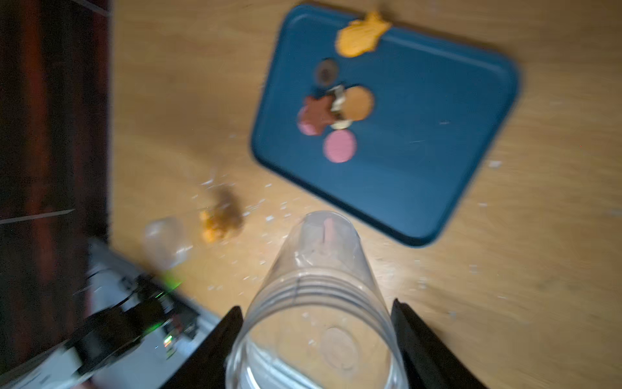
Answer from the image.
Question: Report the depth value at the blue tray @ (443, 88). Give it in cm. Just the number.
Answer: 25.4

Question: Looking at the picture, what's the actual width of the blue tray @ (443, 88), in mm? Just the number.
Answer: 307

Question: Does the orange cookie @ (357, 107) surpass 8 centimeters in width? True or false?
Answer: false

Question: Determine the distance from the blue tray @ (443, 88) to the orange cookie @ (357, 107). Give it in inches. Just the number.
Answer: 3.9

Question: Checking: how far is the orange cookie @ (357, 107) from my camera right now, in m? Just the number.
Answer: 0.286

